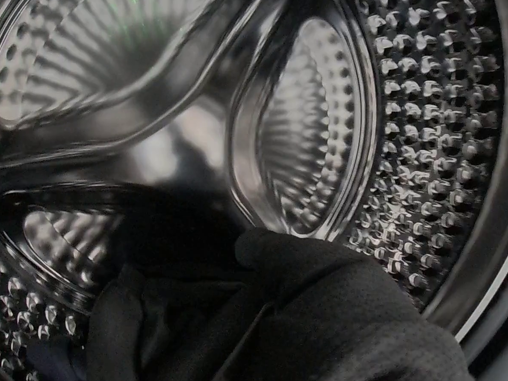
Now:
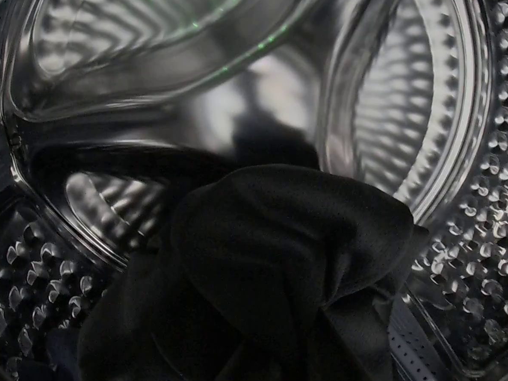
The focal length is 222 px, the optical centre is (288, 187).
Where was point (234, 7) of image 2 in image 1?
[159, 70]
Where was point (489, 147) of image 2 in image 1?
[386, 154]
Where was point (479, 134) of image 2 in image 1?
[376, 144]
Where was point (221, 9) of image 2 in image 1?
[149, 72]
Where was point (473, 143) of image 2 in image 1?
[372, 152]
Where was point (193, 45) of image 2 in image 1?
[129, 102]
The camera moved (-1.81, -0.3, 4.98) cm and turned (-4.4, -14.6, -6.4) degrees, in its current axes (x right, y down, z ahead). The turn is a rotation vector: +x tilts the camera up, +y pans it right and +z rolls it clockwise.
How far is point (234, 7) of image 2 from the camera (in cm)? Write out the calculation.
In image 1: (159, 70)
Lens distortion: too large to triangulate
Depth ≈ 11.1 cm
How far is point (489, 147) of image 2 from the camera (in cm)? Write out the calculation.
In image 1: (386, 154)
Lens distortion: too large to triangulate
Depth ≈ 19.9 cm
